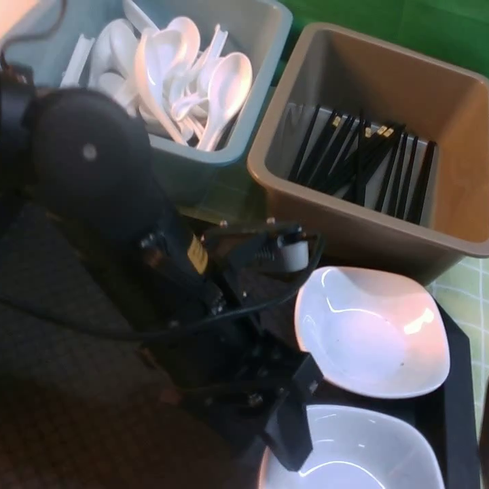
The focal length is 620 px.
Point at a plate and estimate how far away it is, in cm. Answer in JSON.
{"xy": [369, 323], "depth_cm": 53.0}
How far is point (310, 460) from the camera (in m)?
0.433
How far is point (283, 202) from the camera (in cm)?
50.9
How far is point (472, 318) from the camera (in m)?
0.576
